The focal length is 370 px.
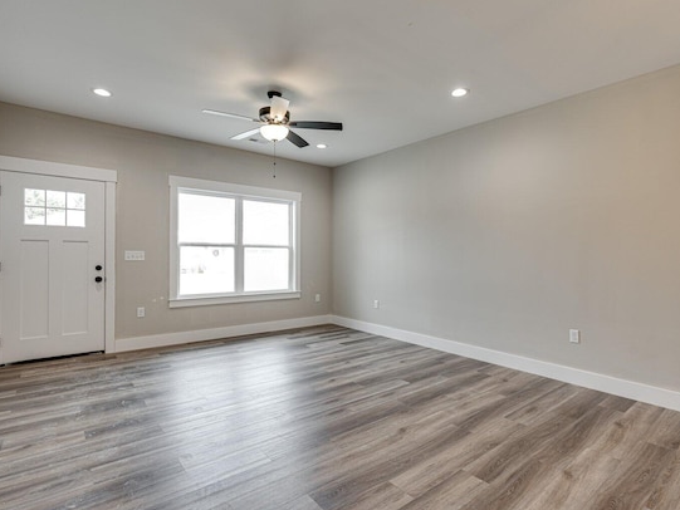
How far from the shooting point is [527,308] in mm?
3891

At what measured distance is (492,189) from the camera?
4.22m

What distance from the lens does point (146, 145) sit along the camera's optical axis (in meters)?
4.95

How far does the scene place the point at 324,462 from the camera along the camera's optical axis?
2.20 m

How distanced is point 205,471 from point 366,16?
2952 mm

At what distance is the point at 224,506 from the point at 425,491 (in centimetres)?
101

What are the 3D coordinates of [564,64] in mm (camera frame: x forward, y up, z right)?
(2958, 1549, 1836)

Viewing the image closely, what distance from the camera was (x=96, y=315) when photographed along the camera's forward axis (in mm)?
4619

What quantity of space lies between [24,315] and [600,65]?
611cm

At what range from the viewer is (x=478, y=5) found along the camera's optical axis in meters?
2.30

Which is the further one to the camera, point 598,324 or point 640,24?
point 598,324

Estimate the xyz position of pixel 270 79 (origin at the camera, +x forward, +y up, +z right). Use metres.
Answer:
(3.38, 1.57, -0.61)

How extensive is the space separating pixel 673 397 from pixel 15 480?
4.50m

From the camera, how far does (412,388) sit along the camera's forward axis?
340 cm

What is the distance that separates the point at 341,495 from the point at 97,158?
4.65m

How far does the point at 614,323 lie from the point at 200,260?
16.5 ft

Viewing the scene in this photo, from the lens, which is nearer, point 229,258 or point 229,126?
point 229,126

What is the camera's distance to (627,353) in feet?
10.4

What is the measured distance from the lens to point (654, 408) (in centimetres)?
289

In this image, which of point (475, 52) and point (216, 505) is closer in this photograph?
point (216, 505)

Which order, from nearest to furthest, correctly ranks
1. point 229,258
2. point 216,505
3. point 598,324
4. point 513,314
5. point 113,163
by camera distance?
point 216,505
point 598,324
point 513,314
point 113,163
point 229,258

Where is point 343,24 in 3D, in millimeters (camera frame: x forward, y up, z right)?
(2542, 1566, 32)

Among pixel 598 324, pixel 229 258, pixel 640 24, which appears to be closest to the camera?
pixel 640 24
